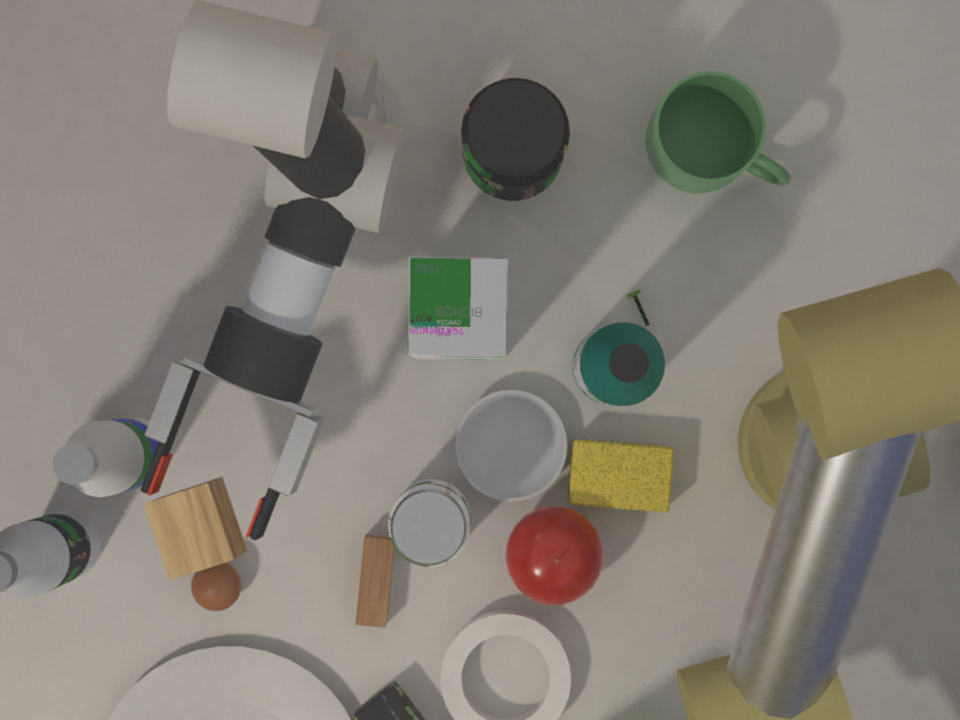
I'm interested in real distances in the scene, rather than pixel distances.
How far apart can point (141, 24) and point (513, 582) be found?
1.905 ft

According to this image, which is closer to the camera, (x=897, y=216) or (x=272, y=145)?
(x=272, y=145)

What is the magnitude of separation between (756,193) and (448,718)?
52.8 centimetres

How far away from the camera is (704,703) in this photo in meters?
1.306

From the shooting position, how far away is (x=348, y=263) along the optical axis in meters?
1.513

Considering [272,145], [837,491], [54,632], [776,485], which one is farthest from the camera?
[54,632]

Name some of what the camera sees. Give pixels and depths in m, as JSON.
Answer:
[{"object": "ball", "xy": [216, 587], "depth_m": 1.466}]

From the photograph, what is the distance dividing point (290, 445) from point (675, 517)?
0.364 m

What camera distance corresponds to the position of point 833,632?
49.53 inches

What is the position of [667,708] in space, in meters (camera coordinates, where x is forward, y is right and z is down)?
(1.507, 0.162, 0.302)

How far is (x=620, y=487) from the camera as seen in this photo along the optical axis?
4.843ft

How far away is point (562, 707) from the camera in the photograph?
1.483 m

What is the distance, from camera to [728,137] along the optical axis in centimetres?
151.1

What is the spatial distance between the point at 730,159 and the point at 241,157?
1.394 feet

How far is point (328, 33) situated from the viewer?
1.105m

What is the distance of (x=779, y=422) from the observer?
4.492 ft

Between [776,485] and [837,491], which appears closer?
[837,491]

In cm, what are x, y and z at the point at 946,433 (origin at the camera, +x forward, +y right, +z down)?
(151.0, 40.5, 6.4)
